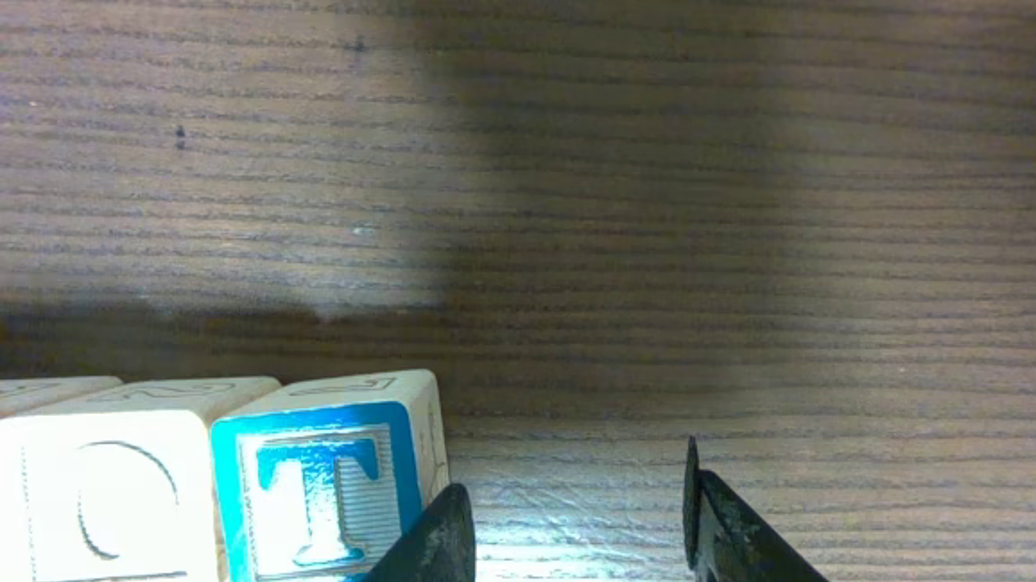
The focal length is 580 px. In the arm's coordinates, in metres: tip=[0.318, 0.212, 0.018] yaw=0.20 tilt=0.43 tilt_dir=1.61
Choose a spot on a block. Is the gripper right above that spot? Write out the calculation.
Block: pixel (328, 450)
Going straight down, the gripper lands at: (558, 485)
Gap right in the image ~ -0.036 m
Gap up in the image ~ 0.015 m
Image right, in the arm's axes = (cos(yaw), sin(yaw)) = (cos(0.20), sin(0.20)) = (0.980, 0.199)
Image up, in the arm's axes = (-sin(yaw), cos(yaw)) = (-0.199, 0.980)
Move = gap right * image right + gap up * image up = -0.036 * (0.980, 0.199) + 0.015 * (-0.199, 0.980) = (-0.038, 0.008) m
New position = tip + move = (0.318, 0.212) + (-0.038, 0.008) = (0.280, 0.220) m
Length of the move = sqrt((-0.038)**2 + 0.008**2) = 0.039 m
Lined up (within 0.02 m)? 0.039 >= 0.02, so no
